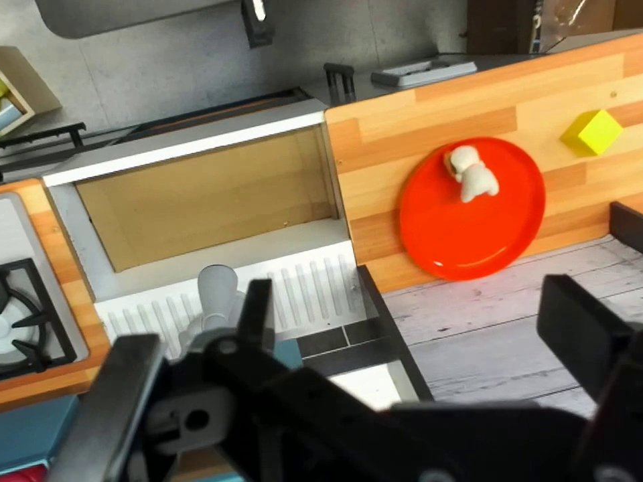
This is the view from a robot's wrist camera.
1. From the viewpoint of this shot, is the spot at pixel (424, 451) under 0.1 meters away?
yes
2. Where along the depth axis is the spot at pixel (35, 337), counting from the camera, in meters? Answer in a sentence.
The spot at pixel (35, 337) appears at a camera distance of 0.597 meters.
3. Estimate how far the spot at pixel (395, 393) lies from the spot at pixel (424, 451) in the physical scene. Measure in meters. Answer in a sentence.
The real-world distance between the spot at pixel (424, 451) and the spot at pixel (395, 393) is approximately 0.472 meters.
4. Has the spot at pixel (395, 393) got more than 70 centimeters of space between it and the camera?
no
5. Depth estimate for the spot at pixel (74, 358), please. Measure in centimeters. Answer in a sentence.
The depth of the spot at pixel (74, 358) is 60.8 centimeters.
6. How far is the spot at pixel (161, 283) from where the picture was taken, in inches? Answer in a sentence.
From the viewpoint of this photo, the spot at pixel (161, 283) is 24.4 inches away.
